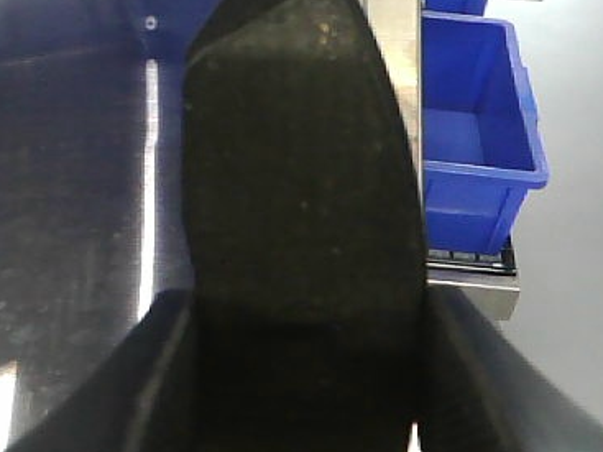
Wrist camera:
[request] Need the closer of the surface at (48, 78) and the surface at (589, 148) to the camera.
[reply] The surface at (48, 78)
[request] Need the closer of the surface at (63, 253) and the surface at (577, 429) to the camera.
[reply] The surface at (577, 429)
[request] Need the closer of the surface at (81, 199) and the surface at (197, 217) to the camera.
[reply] The surface at (197, 217)
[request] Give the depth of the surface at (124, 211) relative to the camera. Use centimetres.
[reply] 45 cm
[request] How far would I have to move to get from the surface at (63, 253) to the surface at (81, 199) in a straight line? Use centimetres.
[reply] 4 cm
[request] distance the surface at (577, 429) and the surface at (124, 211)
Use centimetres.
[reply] 39 cm
